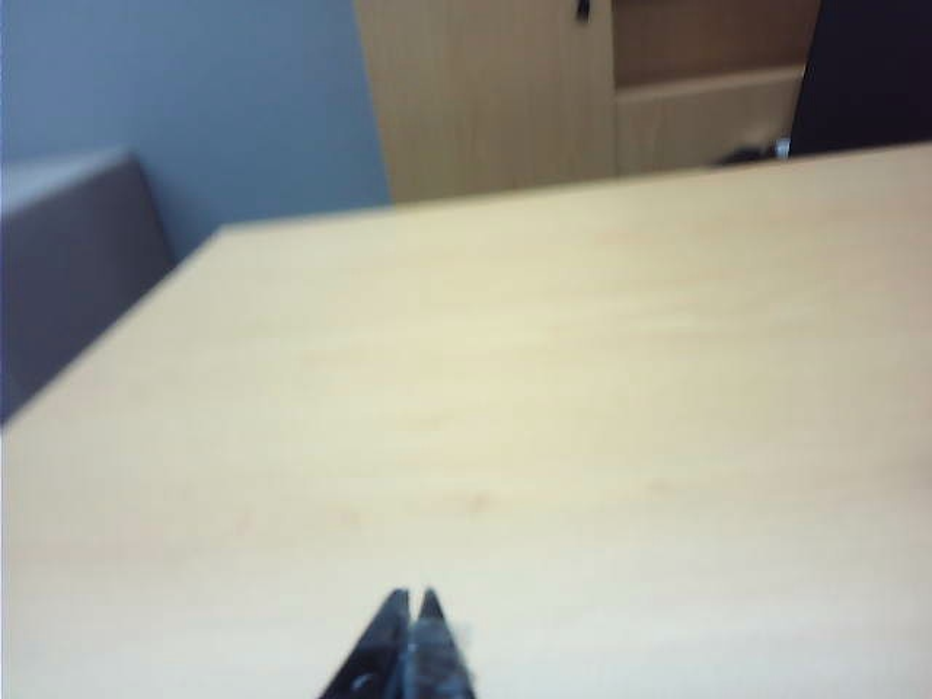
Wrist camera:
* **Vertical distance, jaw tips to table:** 16.1cm
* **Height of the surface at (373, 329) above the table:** 0.0cm
